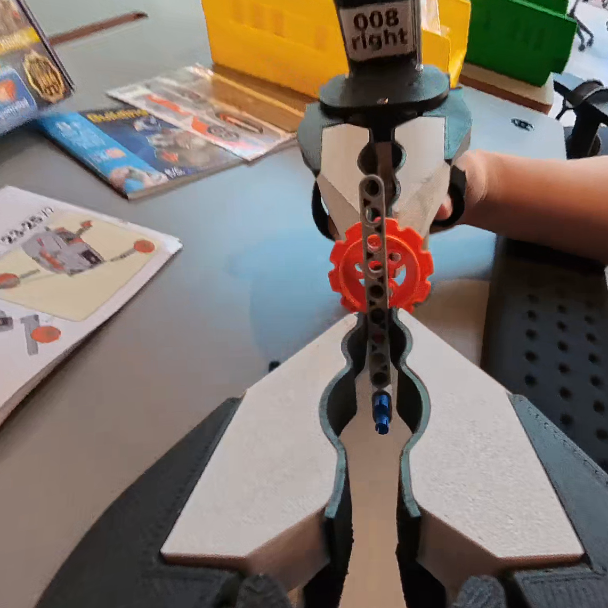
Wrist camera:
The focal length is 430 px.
Quick check: how far is pixel (529, 524) from pixel (8, 221)? [centimeters]
Around 36.3 cm.
Give the depth of pixel (195, 124) relative to the camera. [centimeters]
Around 46.0 cm.
Tell me the distance from the camera to pixel (94, 468). [centimeters]
Around 21.5 cm.
How far back from the lens is pixel (8, 221)? [centimeters]
Around 33.3 cm.
How far is pixel (516, 483) to pixel (486, 110)? [centimeters]
Around 67.9 cm.
How far apart, point to point, are pixel (384, 262) and pixel (195, 124)? [centimeters]
Around 37.5 cm.
How much further away from here is pixel (486, 110) than pixel (384, 262)? [centimeters]
Around 48.2 cm.
